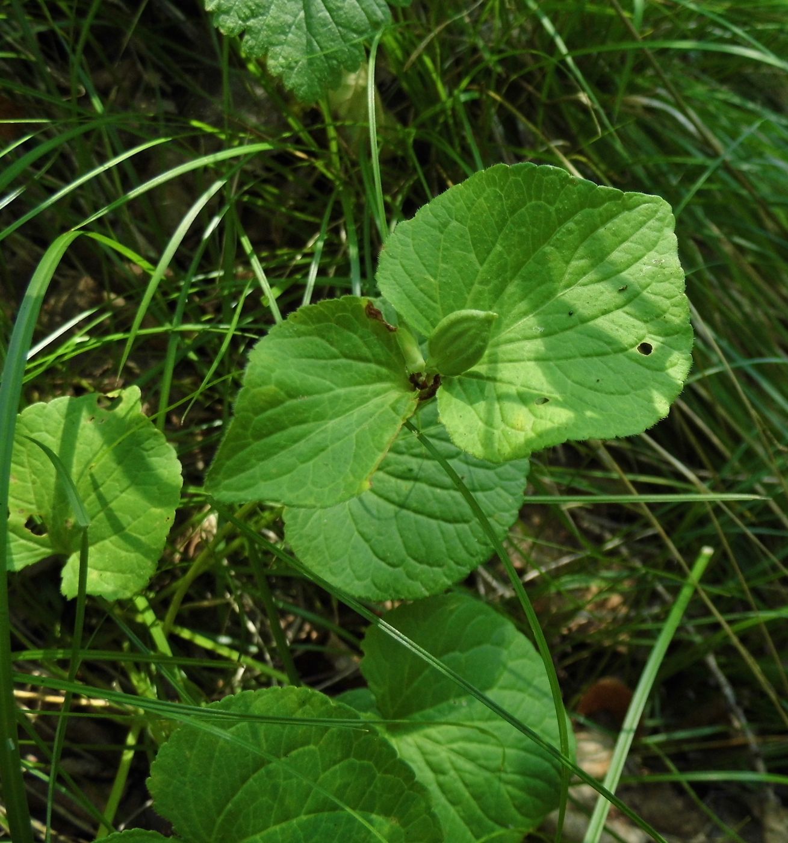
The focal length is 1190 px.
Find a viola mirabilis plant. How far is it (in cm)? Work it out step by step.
Position in the image: (487, 356)
Endpoints: (224, 501), (669, 211)
Span in the image = √((669 − 224)² + (501 − 211)²) = 531 px
True span ≈ 8.1 cm
Depth = focal length × true span ÷ span in the image = 1190 × 8.1 ÷ 531 = 18.2 cm
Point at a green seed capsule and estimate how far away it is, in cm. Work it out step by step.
Position in the image: (459, 341)
Endpoints: (431, 370), (489, 310)
Span in the image = √((489 − 431)² + (370 − 310)²) = 83 px
True span ≈ 1.2 cm
Depth = focal length × true span ÷ span in the image = 1190 × 1.2 ÷ 83 = 17.2 cm
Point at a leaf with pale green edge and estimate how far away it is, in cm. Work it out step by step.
Position in the image: (546, 305)
Endpoints: (427, 204), (665, 411)
Span in the image = √((665 − 427)² + (411 − 204)²) = 315 px
True span ≈ 4.8 cm
Depth = focal length × true span ÷ span in the image = 1190 × 4.8 ÷ 315 = 18.1 cm
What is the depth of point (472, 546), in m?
0.209
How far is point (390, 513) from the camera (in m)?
0.210
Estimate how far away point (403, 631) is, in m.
0.220
